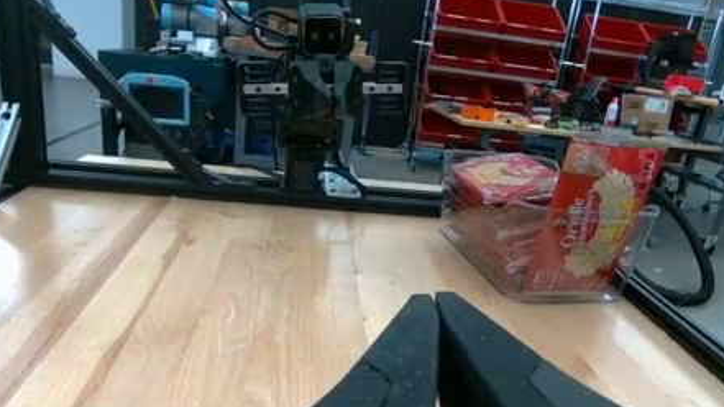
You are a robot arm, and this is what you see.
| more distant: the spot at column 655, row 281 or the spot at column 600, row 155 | The spot at column 655, row 281. |
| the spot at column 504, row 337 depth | 0.082 m. |
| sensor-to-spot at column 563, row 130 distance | 3.156 m. |
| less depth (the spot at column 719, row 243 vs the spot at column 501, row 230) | The spot at column 501, row 230. |
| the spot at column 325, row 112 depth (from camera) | 0.550 m. |
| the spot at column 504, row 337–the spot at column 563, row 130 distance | 3.326 m. |
